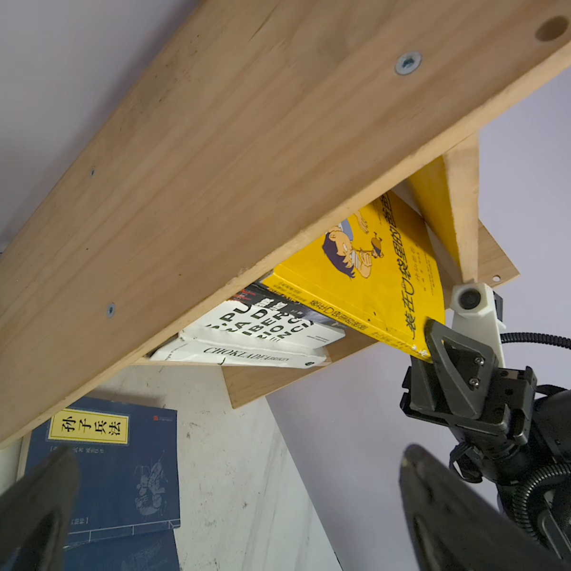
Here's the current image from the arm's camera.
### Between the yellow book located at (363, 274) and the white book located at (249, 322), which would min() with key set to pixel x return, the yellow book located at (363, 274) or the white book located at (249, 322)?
The white book.

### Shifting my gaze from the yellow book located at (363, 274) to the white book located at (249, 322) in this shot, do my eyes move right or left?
Left.

